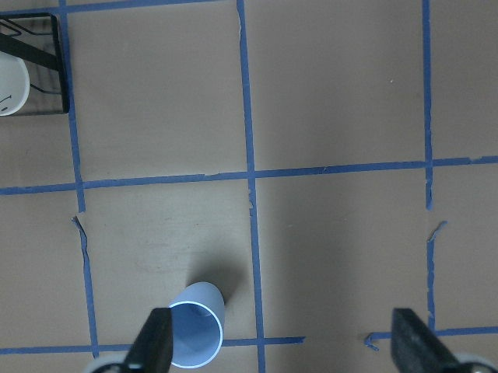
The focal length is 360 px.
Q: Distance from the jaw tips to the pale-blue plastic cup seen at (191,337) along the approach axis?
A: 297 millimeters forward.
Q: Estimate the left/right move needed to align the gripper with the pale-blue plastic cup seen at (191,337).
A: I'd say 92 millimeters to the left.
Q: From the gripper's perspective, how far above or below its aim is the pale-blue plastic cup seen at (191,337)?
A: Move 172 millimeters down.
